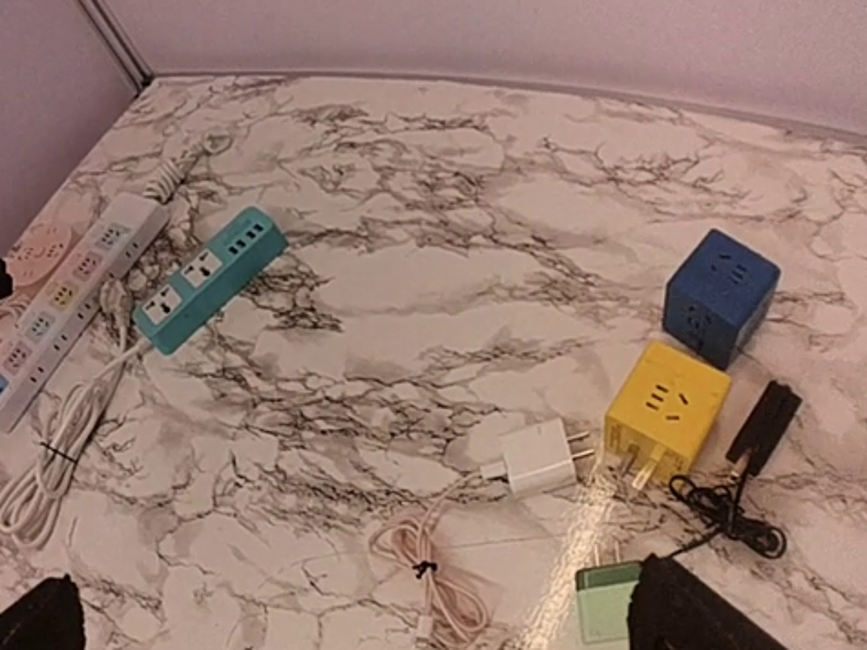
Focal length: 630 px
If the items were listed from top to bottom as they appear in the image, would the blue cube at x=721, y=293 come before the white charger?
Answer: Yes.
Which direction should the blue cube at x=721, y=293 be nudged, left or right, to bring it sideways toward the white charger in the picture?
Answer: Left.
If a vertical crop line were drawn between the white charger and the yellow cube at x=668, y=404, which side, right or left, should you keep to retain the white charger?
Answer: Left.
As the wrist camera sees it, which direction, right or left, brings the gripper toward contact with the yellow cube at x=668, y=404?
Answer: Right.
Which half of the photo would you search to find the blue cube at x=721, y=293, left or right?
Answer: Right.
